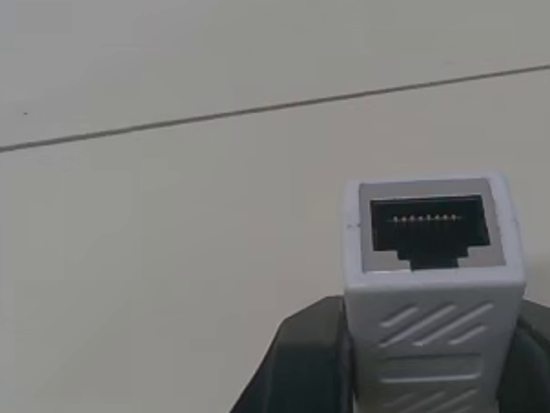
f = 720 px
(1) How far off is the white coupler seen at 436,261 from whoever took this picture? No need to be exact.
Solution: The estimated depth of the white coupler seen at 436,261 from the camera is 8 centimeters.
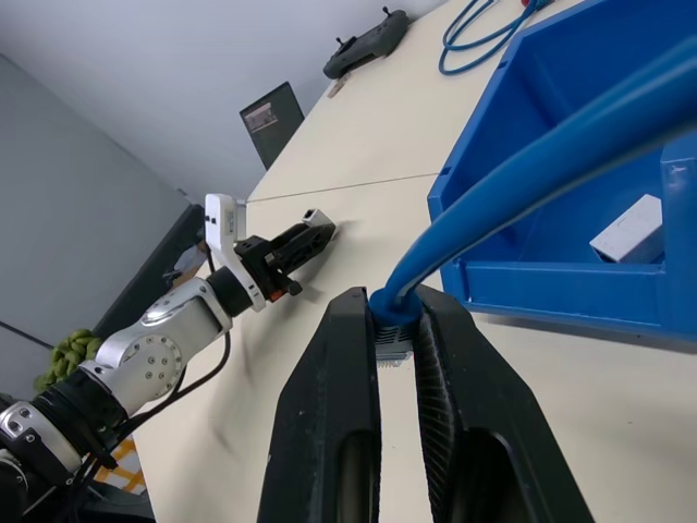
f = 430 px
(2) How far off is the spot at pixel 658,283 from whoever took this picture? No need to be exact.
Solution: The estimated depth of the spot at pixel 658,283 from the camera is 16 centimeters.
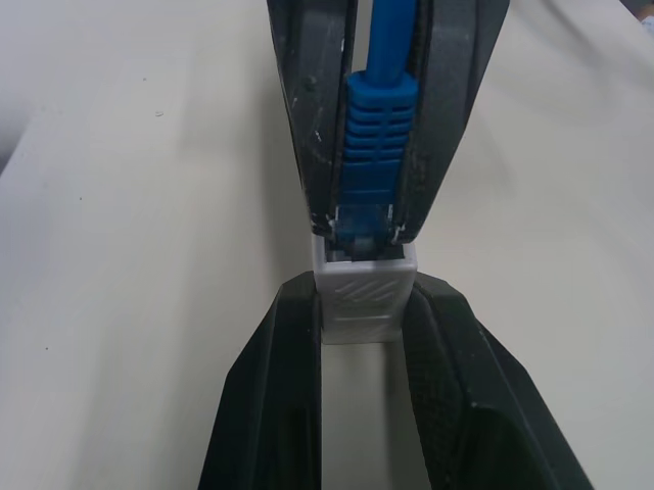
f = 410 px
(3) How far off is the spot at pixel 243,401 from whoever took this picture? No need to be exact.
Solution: The estimated depth of the spot at pixel 243,401 from the camera is 6 centimeters.
